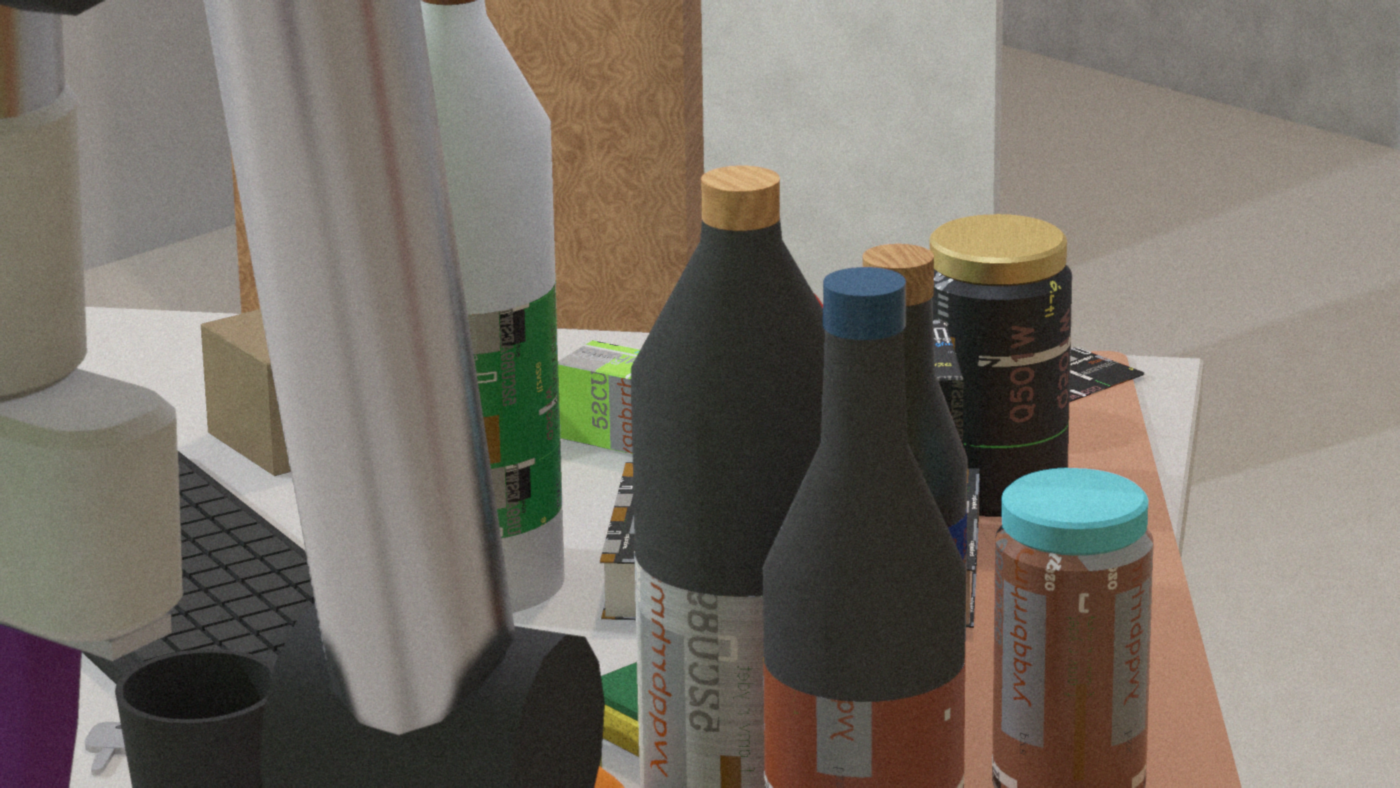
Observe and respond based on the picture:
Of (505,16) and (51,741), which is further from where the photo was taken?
(505,16)

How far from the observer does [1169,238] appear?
4.695m

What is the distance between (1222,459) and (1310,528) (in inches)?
7.50

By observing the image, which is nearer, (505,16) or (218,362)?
(218,362)

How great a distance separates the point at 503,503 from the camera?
72.67 inches

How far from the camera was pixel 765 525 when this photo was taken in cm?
150.0

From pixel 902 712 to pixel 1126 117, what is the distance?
3754 mm

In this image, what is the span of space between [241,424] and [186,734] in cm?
54.1

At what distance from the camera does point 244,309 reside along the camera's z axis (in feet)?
14.020

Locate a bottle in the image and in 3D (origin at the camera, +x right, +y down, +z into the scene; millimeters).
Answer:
(718, 481), at (7, 33, 1493)

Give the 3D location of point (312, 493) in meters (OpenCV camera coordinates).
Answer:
(-0.130, 0.033, 1.308)

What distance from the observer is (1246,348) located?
14.294 ft

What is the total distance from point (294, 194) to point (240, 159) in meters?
0.023

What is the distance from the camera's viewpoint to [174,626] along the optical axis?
5.974 feet

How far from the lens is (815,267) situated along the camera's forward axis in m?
3.799

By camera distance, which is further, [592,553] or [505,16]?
[505,16]

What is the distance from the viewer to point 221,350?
6.707ft

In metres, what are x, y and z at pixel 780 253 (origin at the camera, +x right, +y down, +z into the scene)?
(0.031, -0.054, 1.495)
